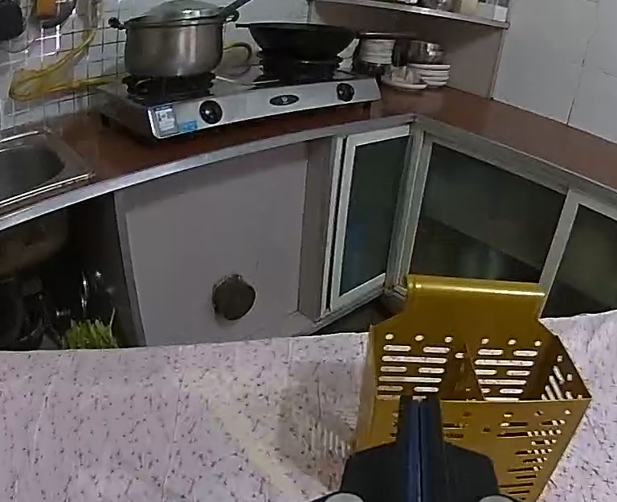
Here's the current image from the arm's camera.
**Need depth of the stove at (241, 96) from the camera. Report lengths in feet. Digits only.**
4

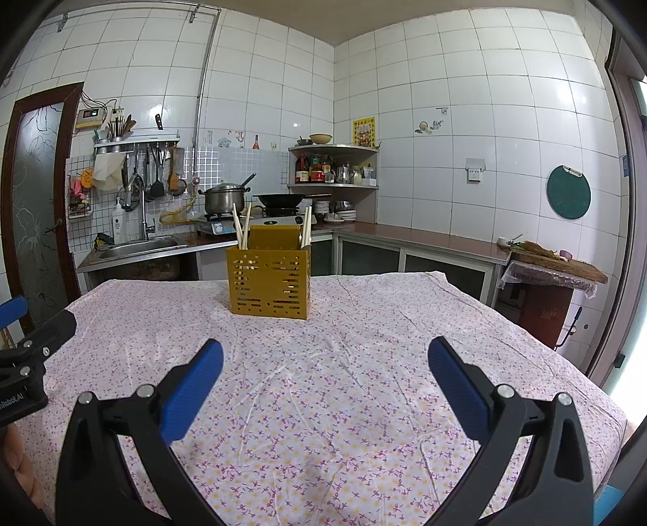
**Need depth of pixel (366, 365) from the camera. Report lengths in feet. Digits only.**
1

